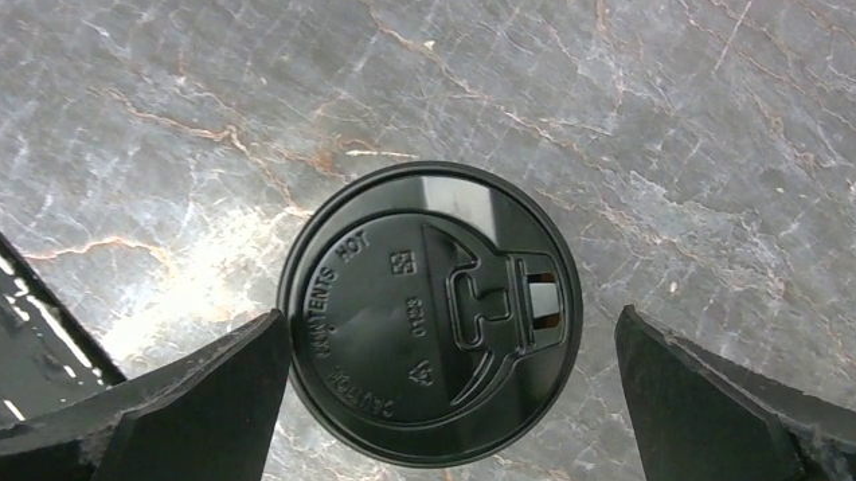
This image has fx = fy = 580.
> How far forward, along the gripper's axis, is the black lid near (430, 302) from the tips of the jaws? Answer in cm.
roughly 1.0 centimeters
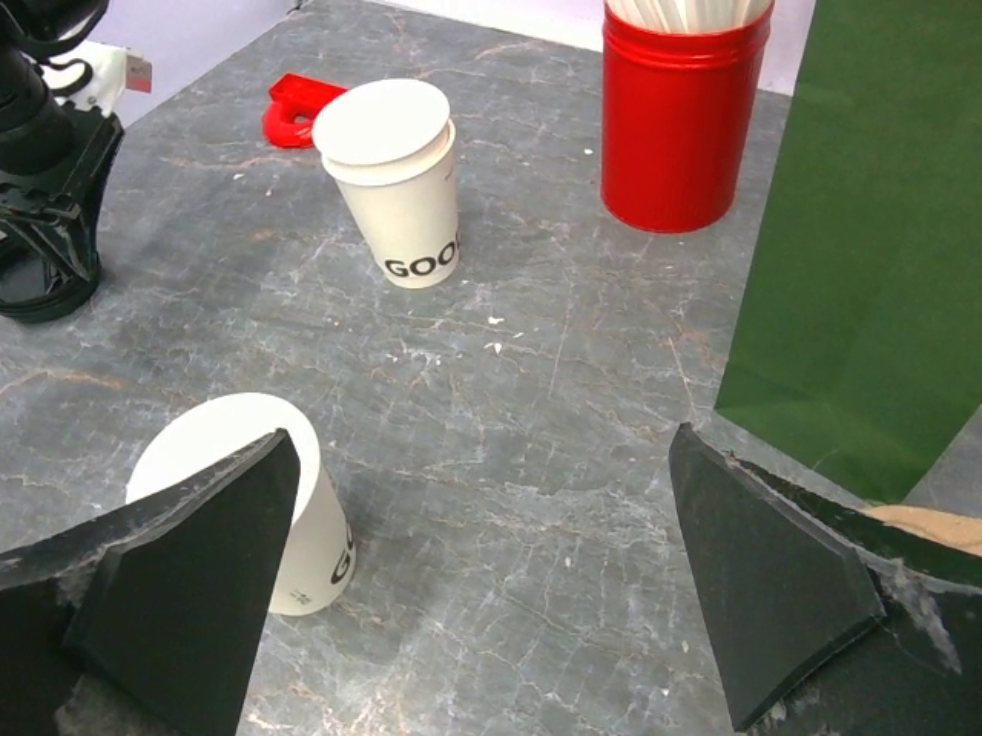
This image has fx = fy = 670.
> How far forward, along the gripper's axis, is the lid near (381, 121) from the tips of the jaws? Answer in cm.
roughly 30.5 centimeters
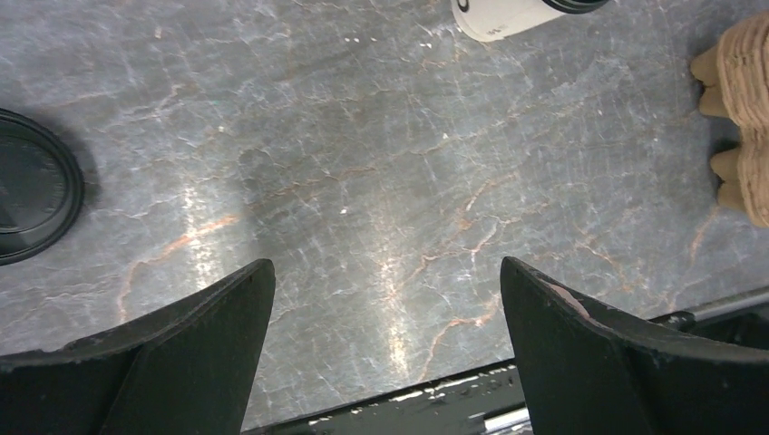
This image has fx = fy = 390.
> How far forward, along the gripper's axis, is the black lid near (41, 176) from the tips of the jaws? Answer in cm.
roughly 9.4 centimeters
